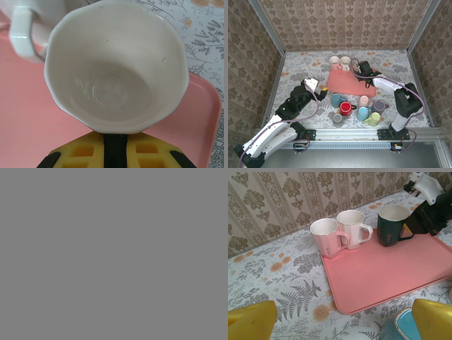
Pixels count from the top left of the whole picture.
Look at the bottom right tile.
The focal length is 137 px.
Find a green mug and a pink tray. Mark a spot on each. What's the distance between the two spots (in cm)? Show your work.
Green mug: pixel (389, 224), depth ≈ 37.3 cm
Pink tray: pixel (378, 274), depth ≈ 39.1 cm
Gap in the image plane ≈ 14.0 cm
Depth gap = 39.1 − 37.3 = 1.8 cm
Straight-line distance = √(gap in the image plane² + depth gap²) = √(14.0² + 1.8²) = 14.1 cm
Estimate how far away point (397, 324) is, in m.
0.207
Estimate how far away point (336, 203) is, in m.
0.645
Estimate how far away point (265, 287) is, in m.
0.414
